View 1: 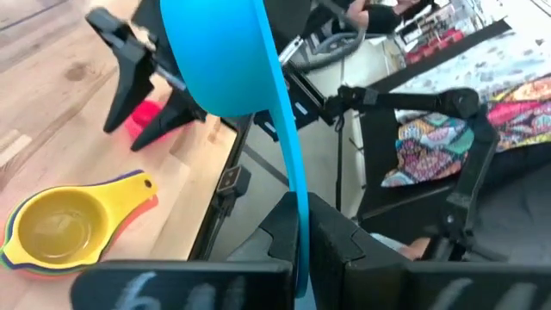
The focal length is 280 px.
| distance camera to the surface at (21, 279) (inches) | 10.2 |
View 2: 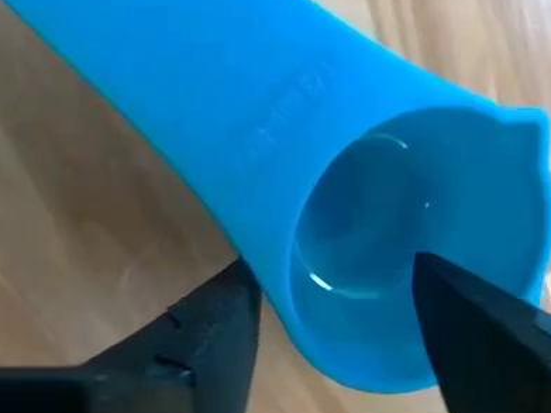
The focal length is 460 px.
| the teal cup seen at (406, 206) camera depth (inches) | 4.6 |
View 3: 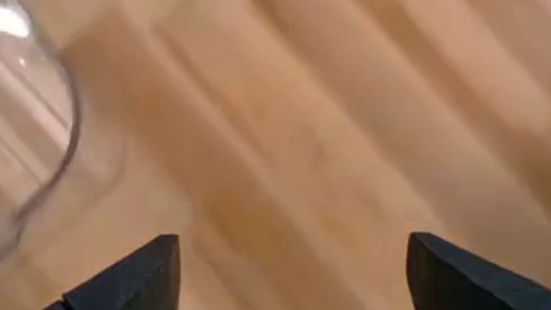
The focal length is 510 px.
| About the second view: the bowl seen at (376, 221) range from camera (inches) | 4.7 |
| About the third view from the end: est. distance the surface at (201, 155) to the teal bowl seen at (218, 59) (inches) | 15.2 |
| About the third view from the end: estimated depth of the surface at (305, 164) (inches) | 88.7 |
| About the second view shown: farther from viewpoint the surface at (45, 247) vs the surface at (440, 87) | surface at (45, 247) |
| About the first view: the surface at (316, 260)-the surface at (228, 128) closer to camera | surface at (316, 260) |
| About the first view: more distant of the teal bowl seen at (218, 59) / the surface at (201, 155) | surface at (201, 155) |
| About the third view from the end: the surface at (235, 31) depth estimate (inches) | 3.7 |
